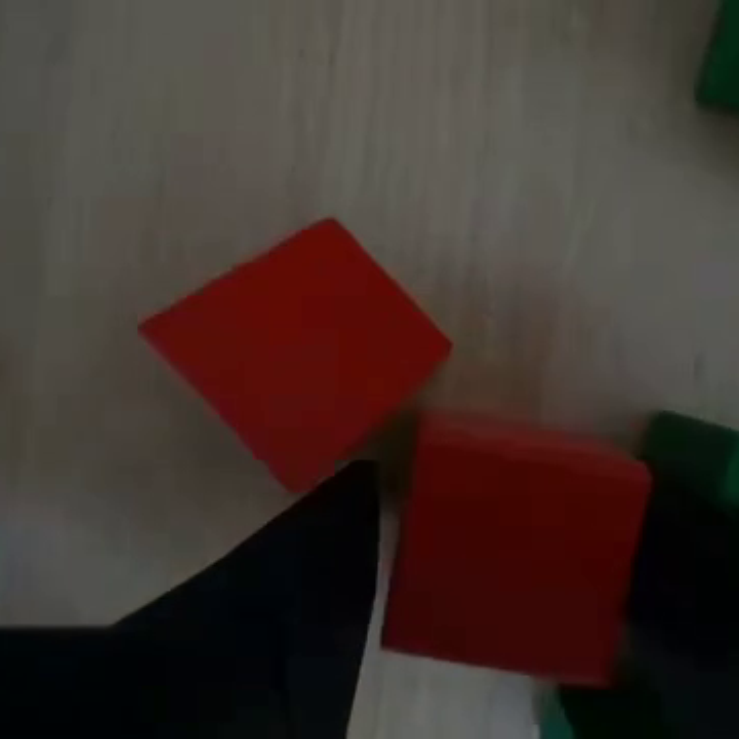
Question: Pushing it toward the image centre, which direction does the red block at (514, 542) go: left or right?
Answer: left

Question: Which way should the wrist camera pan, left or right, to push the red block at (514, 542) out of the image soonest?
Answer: left

